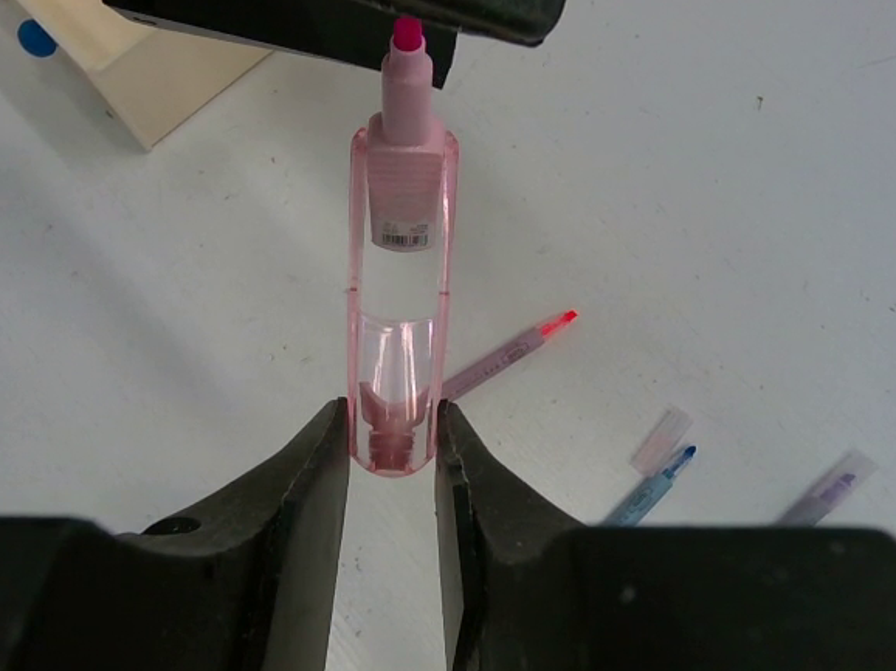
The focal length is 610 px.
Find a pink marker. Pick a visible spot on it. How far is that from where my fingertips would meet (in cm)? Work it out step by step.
Where the fingertips would meet: pixel (393, 417), depth ≈ 14.9 cm
Pink marker: pixel (406, 158), depth ≈ 14.1 cm
Ahead = object depth - fingertip depth = 14.1 - 14.9 = -0.8 cm
Right of the fingertips ≈ 0.3 cm
Down from the fingertips ≈ -6.1 cm
Straight-line distance = √(ahead² + right² + down²) = √((-0.8)² + 0.3² + (-6.1)²) = 6.2 cm
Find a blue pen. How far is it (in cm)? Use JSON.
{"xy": [647, 495], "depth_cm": 31.8}
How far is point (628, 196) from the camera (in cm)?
36.7
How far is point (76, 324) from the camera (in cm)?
33.9
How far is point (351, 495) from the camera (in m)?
0.322
